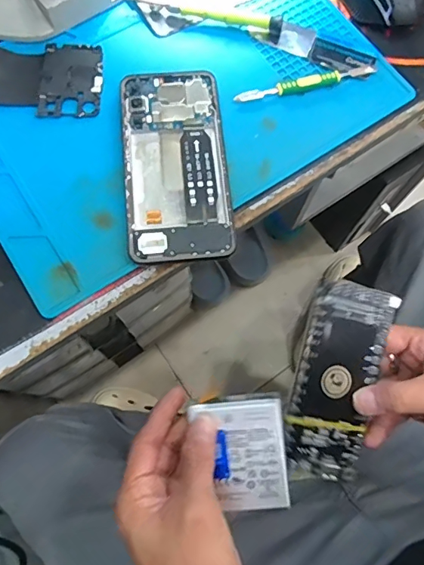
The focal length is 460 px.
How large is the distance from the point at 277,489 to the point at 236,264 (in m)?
0.74

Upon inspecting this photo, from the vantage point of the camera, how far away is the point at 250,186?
347 millimetres

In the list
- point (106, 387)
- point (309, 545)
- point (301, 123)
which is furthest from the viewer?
point (106, 387)

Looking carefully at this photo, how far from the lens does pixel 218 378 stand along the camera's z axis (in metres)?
1.01

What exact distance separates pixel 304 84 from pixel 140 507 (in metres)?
0.33

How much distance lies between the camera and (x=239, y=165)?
1.149ft

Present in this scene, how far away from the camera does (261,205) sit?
352 mm

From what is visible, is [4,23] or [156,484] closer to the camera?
[156,484]

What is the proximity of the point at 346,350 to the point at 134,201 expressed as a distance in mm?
190

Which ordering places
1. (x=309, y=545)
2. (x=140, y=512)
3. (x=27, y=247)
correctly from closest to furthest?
(x=140, y=512) → (x=27, y=247) → (x=309, y=545)

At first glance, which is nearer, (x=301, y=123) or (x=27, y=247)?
(x=27, y=247)

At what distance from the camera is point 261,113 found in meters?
0.36

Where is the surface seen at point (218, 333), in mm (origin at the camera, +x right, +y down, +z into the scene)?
(14, 112, 1031)

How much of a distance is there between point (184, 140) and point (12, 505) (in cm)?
40.1

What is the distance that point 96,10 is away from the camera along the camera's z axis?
385mm

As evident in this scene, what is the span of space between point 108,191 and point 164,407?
0.539 ft

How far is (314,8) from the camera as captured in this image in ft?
1.30

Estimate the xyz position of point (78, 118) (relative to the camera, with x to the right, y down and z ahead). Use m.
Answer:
(-0.105, -0.129, 0.361)

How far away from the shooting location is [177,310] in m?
1.02

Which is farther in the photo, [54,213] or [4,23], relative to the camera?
[4,23]

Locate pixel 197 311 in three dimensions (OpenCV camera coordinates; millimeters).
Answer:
(-32, 64, 1030)

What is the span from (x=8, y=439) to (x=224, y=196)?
368 millimetres

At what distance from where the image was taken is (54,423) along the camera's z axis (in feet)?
1.72
